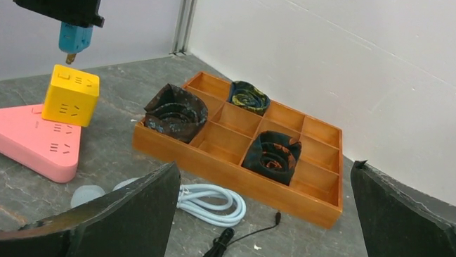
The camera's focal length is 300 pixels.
For the pink triangular power strip to line up with the gripper, a person would need to move it in this view to the right.
Along the image's vertical axis, the pink triangular power strip is displaced from the yellow cube seen at x=74, y=87 in this direction: down.
To line the yellow cube seen at x=74, y=87 up with the gripper, the robot's other arm would have to move it in this image to the right.
